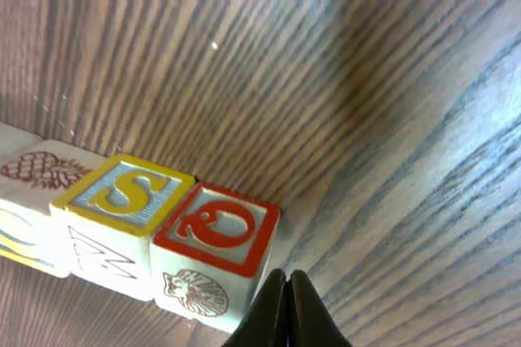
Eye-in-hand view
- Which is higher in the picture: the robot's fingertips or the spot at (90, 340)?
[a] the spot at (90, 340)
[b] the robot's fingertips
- b
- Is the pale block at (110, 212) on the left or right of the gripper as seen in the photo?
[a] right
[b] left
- b
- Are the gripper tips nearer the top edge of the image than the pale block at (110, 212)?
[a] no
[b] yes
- a
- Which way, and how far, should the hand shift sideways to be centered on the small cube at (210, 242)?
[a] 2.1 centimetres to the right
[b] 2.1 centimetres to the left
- b
